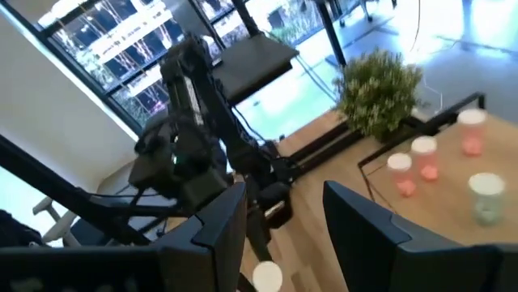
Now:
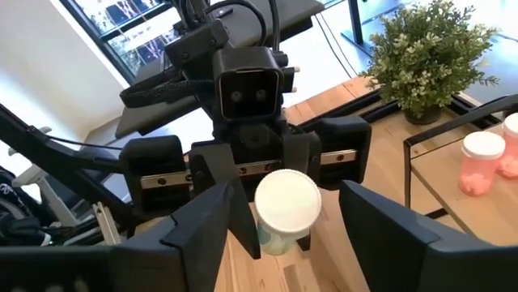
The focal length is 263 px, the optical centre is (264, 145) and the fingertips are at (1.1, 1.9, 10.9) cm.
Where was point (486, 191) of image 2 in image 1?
[412, 192]
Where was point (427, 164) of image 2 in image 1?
[378, 177]
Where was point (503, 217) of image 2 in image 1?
[425, 209]
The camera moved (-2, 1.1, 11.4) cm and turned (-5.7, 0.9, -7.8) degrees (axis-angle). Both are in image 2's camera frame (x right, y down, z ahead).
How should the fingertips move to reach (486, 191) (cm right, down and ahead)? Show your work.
In image 1: (412, 192)
Lens distortion: small
With the camera's turn undone = (412, 192) rotated by (5.7, -0.9, 7.8) degrees = (399, 184)
Shift in x = 399 - 486 = -87 px
Pixels from centre = 399 - 264 = 135 px
Depth = (focal length × move right - pixels from centre × move ahead) / shift = (263 × (-2) - 135 × 11.4) / (-87) = (-526 - 1539) / (-87) = -2065 / (-87) = 23.7 cm
Right of the camera ≈ 20.2 cm
Down from the camera ≈ 4.2 cm
From the fingertips = (right, down, depth) - fingertips = (20.2, 4.2, 23.7) - (1.1, 1.9, 10.9) = (19.1, 2.3, 12.8) cm
Between the fingers? no
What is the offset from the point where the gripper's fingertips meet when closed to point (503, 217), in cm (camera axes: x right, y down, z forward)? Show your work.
In image 1: (425, 209)
Lens distortion: small
With the camera's turn undone = (425, 209) rotated by (5.7, -0.9, 7.8) degrees = (408, 202)
Shift in x = 408 - 503 = -95 px
Pixels from centre = 408 - 264 = 144 px
Depth = (focal length × move right - pixels from centre × move ahead) / shift = (263 × (-2) - 144 × 11.4) / (-95) = (-526 - 1641.6) / (-95) = -2167.6 / (-95) = 22.8 cm
Right of the camera ≈ 21.0 cm
Down from the camera ≈ 6.3 cm
From the fingertips = (right, down, depth) - fingertips = (21.0, 6.3, 22.8) - (1.1, 1.9, 10.9) = (19.9, 4.4, 11.9) cm
Between the fingers? no
